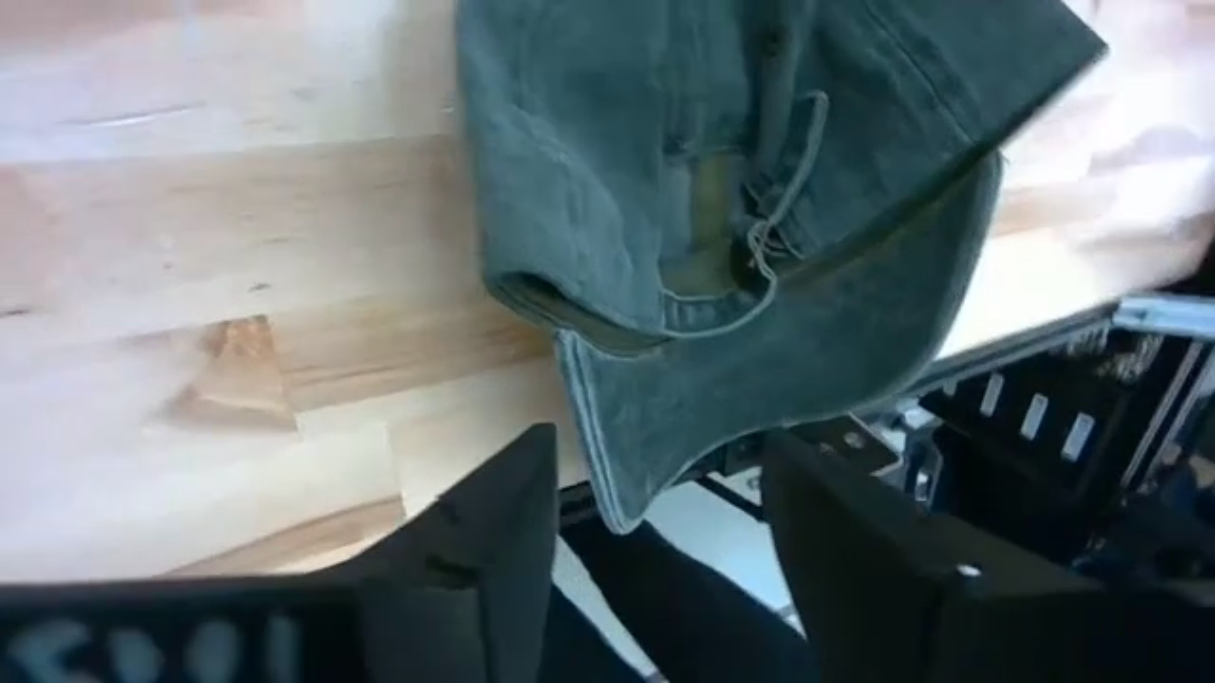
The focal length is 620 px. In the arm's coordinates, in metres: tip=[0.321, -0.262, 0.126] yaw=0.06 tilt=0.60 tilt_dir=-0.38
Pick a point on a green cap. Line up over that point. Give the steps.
Green cap: pixel (739, 171)
Where the gripper would land: (514, 296)
Gap right in the picture ~ 0.112 m
Gap up in the picture ~ 0.001 m
Picture right, in the arm's axes = (cos(yaw), sin(yaw)) = (cos(0.06), sin(0.06)) = (0.998, 0.060)
Picture up, in the arm's axes = (-sin(yaw), cos(yaw)) = (-0.060, 0.998)
Move = gap right * picture right + gap up * picture up = 0.112 * (0.998, 0.060) + 0.001 * (-0.060, 0.998) = (0.112, 0.008) m
Target = tip + move = (0.321, -0.262) + (0.112, 0.008) = (0.433, -0.254) m
Length of the move = sqrt(0.112**2 + 0.008**2) = 0.112 m
Lined up before moving (within 0.02 m)? 0.112 >= 0.02, so no
